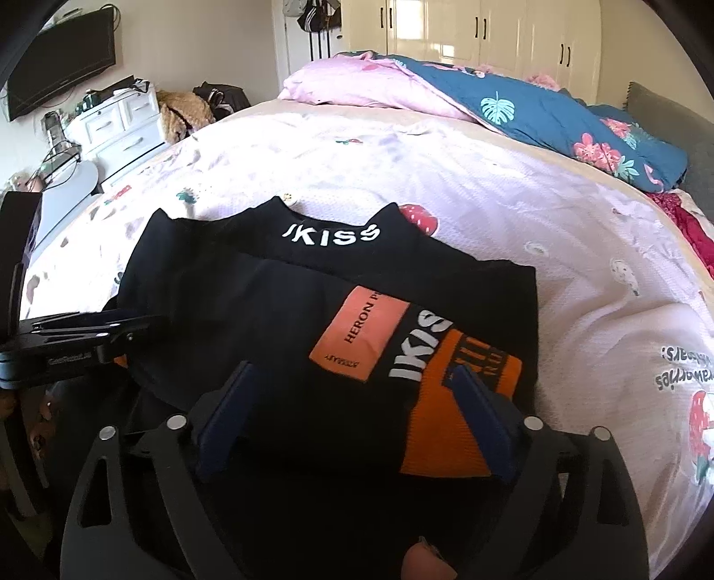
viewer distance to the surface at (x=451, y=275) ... 21.2 cm.
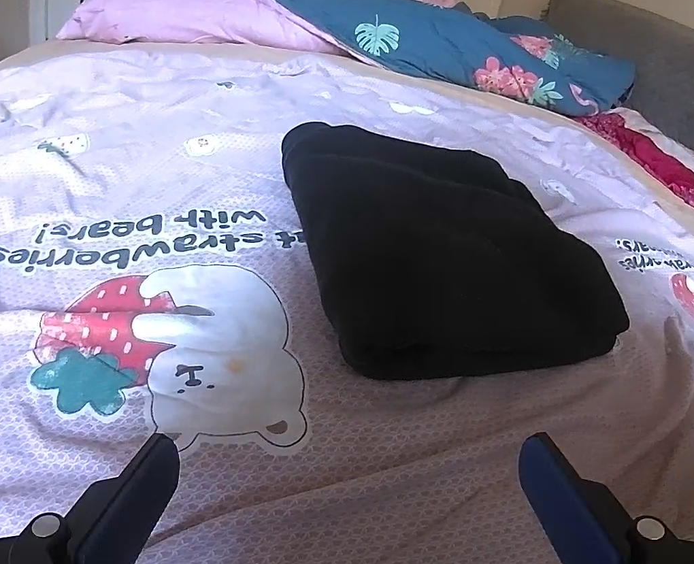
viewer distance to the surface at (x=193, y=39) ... 97.8 cm.
